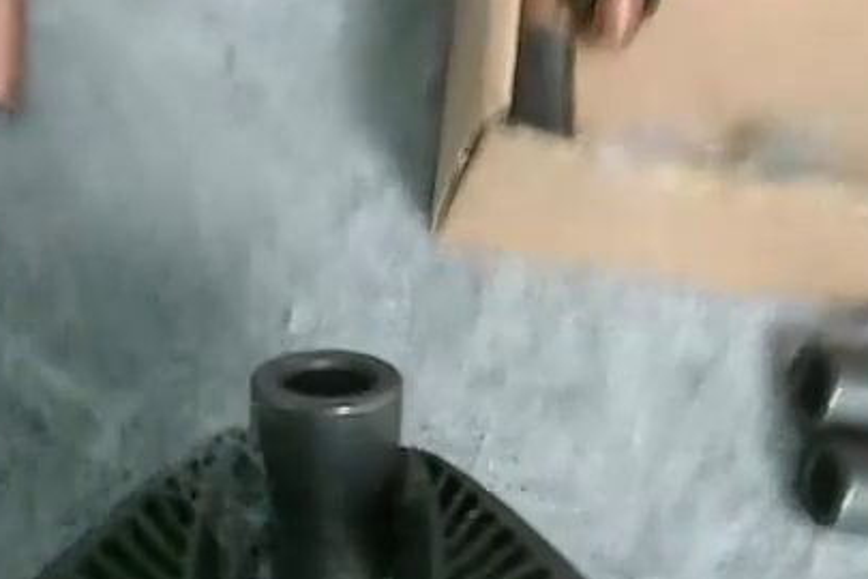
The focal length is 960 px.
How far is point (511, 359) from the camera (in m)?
0.199
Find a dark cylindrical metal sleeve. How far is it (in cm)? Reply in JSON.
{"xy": [326, 414], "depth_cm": 10.9}
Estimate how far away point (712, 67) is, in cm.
23.2
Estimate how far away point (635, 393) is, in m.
0.200
